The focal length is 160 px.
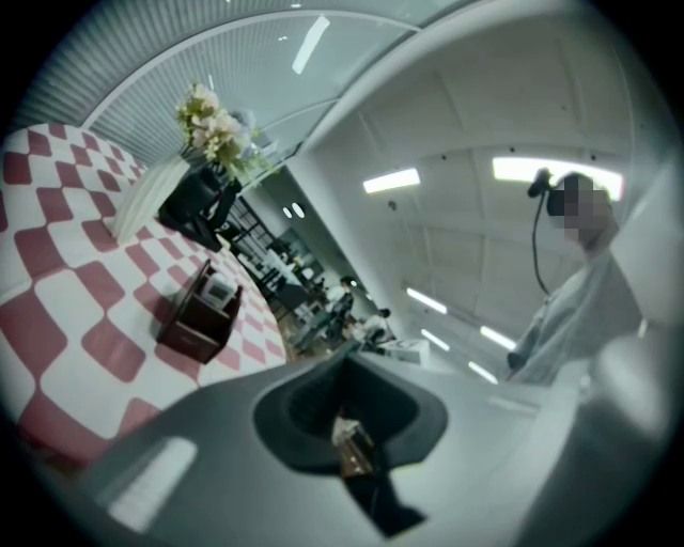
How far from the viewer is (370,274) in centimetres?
507.0

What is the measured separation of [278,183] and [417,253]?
14.450 feet

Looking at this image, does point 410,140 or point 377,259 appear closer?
point 410,140

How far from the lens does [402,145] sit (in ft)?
7.56

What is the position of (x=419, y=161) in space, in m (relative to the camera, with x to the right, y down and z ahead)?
(1.344, -1.993, 2.374)

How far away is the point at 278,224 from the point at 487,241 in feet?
17.11

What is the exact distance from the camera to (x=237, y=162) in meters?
0.25

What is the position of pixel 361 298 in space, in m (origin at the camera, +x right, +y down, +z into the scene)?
(0.620, 0.865, 5.491)

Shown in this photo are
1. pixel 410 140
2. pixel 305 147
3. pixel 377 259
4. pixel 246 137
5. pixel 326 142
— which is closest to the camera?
pixel 246 137

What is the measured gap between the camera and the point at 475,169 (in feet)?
5.79

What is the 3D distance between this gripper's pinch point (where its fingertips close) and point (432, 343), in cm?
664.6

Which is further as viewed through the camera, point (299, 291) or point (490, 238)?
point (490, 238)

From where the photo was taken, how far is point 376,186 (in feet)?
8.36

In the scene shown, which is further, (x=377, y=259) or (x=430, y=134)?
(x=377, y=259)

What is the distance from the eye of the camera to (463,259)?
306.4 cm

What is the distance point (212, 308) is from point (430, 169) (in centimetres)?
331.7

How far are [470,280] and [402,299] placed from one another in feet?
9.04

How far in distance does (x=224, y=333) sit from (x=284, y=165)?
3839 millimetres

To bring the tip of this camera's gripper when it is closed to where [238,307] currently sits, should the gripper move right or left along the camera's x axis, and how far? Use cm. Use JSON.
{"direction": "left", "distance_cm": 21.6}

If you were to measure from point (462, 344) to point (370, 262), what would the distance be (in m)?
4.35

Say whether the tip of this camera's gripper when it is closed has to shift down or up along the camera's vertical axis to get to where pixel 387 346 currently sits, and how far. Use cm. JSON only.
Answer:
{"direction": "down", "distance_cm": 7.4}

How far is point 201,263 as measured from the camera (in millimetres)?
436

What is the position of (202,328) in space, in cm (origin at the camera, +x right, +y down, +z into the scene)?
(-26.4, 10.3, 23.6)

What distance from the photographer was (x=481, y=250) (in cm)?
258.2

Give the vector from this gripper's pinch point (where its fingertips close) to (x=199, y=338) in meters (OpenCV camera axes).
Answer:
(-0.239, 0.050, 0.086)

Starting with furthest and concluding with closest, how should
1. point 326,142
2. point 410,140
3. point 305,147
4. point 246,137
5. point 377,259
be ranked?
point 377,259 → point 326,142 → point 305,147 → point 410,140 → point 246,137

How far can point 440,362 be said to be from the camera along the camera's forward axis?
4.85 m
